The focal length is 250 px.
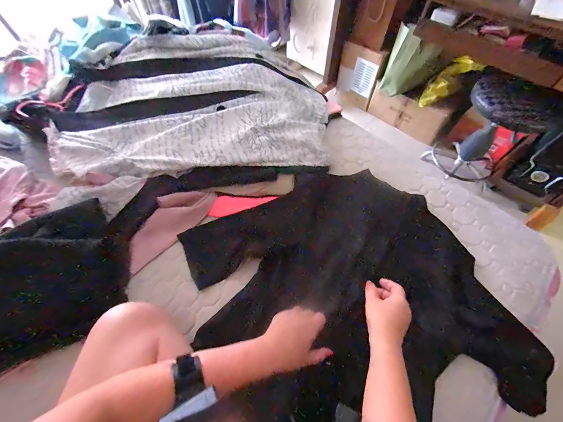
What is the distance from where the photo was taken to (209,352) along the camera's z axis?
37.5cm

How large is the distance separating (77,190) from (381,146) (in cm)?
77.9

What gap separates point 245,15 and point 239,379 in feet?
6.598

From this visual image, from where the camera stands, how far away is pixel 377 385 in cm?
33.6

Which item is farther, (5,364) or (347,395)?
(5,364)

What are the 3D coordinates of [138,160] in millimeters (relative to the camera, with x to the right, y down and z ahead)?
(-313, -110, 552)

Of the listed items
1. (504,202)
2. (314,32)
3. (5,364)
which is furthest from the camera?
(314,32)

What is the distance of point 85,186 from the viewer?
21.74 inches

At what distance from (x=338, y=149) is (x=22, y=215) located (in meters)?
0.767

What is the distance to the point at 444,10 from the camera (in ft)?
3.335

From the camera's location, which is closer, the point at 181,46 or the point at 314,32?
the point at 181,46

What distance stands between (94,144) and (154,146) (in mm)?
129

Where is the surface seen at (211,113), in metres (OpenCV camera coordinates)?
(-0.169, -0.234, 0.607)

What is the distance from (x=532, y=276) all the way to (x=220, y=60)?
917mm

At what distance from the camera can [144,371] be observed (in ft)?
1.105

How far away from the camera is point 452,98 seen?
1310mm

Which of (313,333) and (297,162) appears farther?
(297,162)

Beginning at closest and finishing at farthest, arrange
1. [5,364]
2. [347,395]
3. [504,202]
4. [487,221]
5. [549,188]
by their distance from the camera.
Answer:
[347,395] → [5,364] → [487,221] → [549,188] → [504,202]

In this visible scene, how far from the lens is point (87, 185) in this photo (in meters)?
0.554

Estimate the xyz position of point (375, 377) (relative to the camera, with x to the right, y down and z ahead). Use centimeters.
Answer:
(12.8, 22.7, 34.5)

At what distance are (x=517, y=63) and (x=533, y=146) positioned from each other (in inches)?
14.47

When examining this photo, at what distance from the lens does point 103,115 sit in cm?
61.2

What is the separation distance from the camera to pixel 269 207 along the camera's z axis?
607 mm
